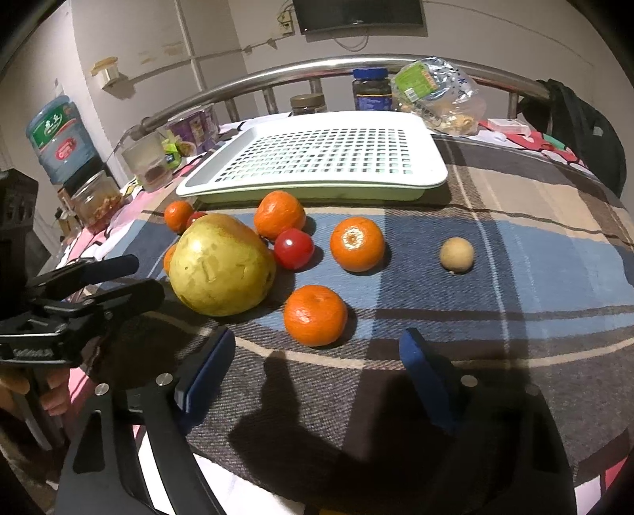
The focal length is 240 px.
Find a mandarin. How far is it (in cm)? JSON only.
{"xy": [358, 243], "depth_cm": 16.1}
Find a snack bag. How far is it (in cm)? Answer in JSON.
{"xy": [436, 95], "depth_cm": 31.2}
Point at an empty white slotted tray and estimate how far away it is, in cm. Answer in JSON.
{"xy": [432, 174], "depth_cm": 19.2}
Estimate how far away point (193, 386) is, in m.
0.068
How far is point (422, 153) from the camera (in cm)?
24.5
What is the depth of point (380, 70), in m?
0.304
